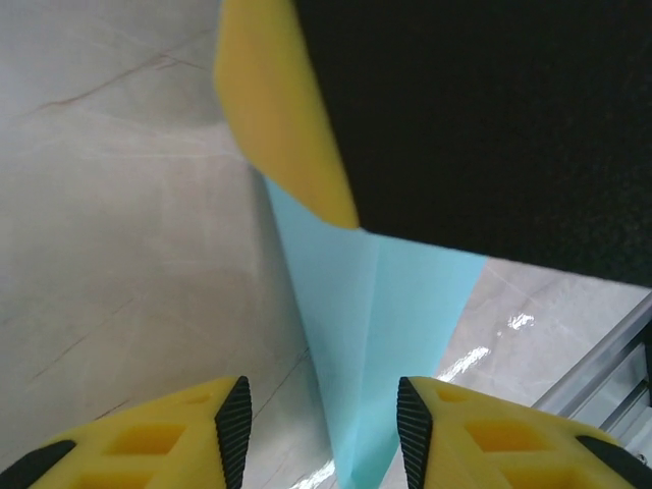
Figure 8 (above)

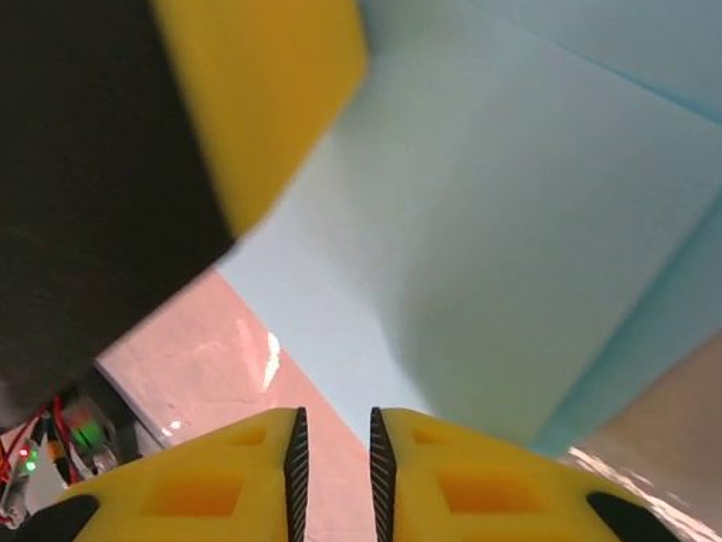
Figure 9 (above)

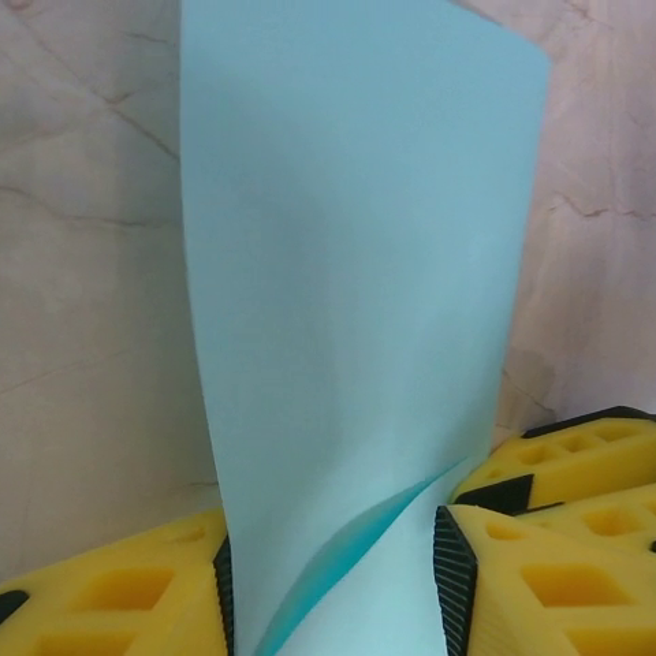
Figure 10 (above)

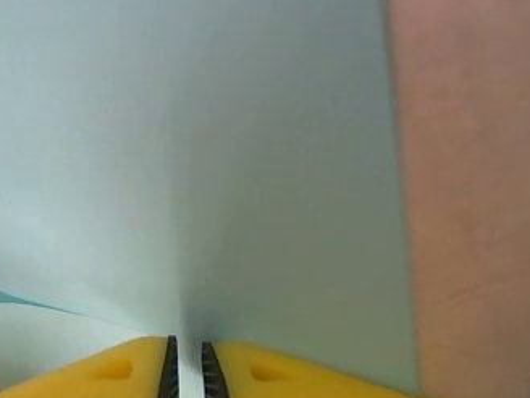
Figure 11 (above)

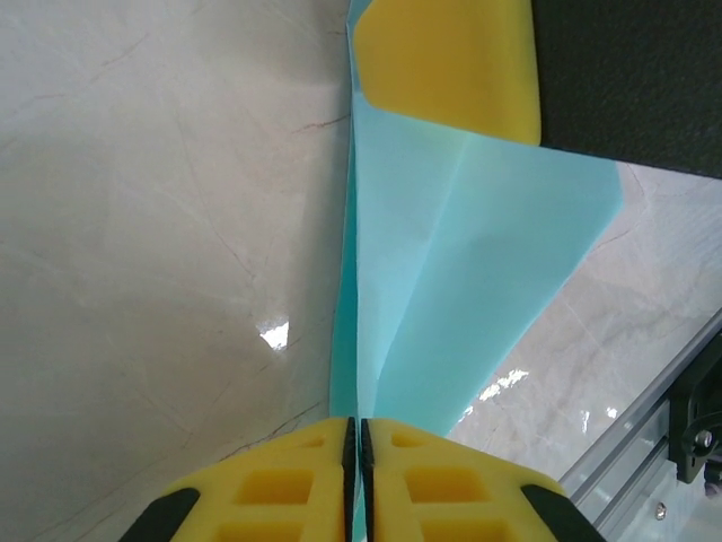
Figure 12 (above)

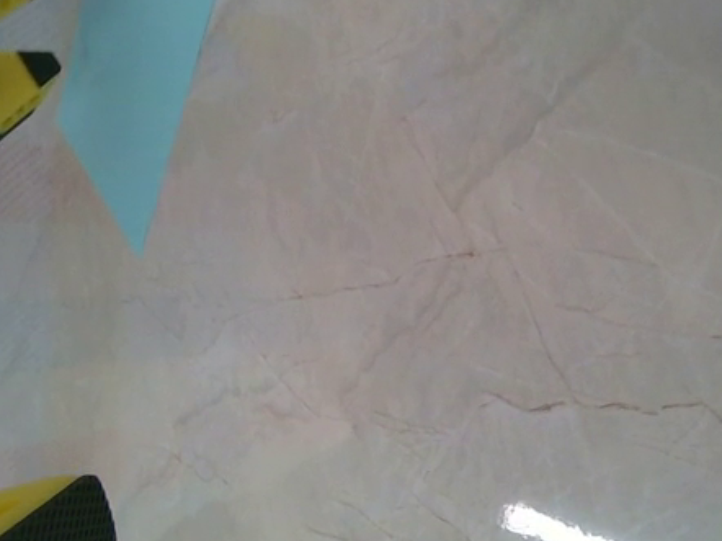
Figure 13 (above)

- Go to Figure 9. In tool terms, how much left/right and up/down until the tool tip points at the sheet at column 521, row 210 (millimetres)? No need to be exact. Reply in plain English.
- To center the sheet at column 521, row 210 on the tool axis, the gripper moves 26 mm to the right and 38 mm up.
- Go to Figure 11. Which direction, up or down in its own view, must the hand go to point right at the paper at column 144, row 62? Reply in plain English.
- To face the paper at column 144, row 62 head-on, the arm should shift in its camera frame up.
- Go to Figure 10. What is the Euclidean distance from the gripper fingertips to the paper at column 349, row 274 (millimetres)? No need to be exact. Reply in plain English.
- Distance from the claw tips to the paper at column 349, row 274 is estimated at 48 mm.
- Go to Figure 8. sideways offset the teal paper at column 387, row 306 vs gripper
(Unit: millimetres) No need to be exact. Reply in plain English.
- The arm's lateral step to align the jaws with the teal paper at column 387, row 306 is 20 mm to the right.
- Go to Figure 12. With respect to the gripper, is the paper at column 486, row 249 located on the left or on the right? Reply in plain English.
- With respect to the fingers, the paper at column 486, row 249 is located on the right.
